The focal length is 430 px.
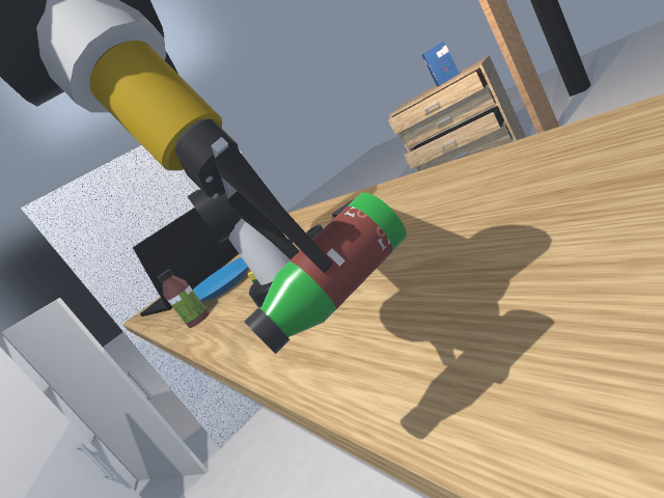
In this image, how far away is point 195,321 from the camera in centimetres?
95.0

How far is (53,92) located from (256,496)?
136.8 cm

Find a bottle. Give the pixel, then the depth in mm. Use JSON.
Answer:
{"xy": [324, 292], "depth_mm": 275}

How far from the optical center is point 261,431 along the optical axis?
65.52 inches

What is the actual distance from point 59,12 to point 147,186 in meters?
1.472

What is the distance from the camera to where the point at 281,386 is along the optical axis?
1.651ft

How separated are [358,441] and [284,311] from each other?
15.1cm

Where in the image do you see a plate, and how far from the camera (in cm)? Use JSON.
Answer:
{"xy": [221, 279], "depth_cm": 121.5}

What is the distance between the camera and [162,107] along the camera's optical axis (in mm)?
279

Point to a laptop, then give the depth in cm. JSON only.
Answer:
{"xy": [183, 254], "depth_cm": 128.3}

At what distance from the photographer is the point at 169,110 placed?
279 mm

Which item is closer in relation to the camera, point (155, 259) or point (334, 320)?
point (334, 320)

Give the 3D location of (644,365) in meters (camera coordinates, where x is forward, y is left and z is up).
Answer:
(0.271, -0.196, -0.073)

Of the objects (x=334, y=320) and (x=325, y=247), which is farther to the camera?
(x=334, y=320)

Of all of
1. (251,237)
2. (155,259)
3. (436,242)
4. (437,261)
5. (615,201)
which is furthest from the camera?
(155,259)

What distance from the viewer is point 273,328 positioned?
0.272m

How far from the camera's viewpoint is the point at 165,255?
123.6cm

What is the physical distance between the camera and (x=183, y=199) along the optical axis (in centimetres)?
171.0

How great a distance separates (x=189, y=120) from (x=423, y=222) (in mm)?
511

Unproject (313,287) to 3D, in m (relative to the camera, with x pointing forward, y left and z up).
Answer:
(0.273, 0.011, -0.024)
